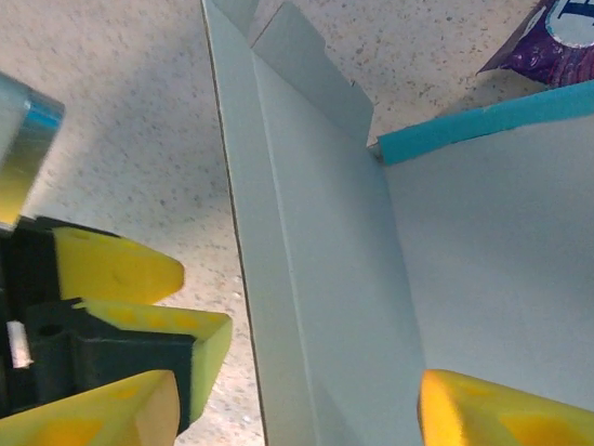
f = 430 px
**Question:** Where along the depth axis is the point at <533, 47>, counting from the camera? Tell me briefly.
**Answer:** About 241 millimeters from the camera.

**Question:** Compared to the point at <525, 174>, how much farther from the lens is the point at <137, 174>? Tell me briefly.
**Answer:** About 61 millimeters further away.

**Question:** camera to the point at <253, 164> distance pls
Tell me briefly.
**Answer:** Looks like 127 millimeters.

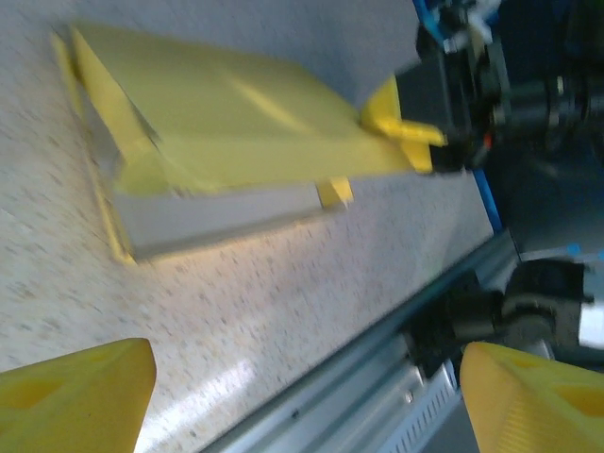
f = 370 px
**Question:** Where along the depth axis is the point at <149, 254>, counting from the camera? Tell me briefly.
**Answer:** About 243 millimeters from the camera.

**Question:** Compared to the point at <447, 161>, how much farther from the lens is the point at <537, 193>? Tell me briefly.
**Answer:** About 333 millimeters further away.

**Question:** camera to the point at <46, 414> distance pls
Tell me briefly.
**Answer:** Looks like 58 millimeters.

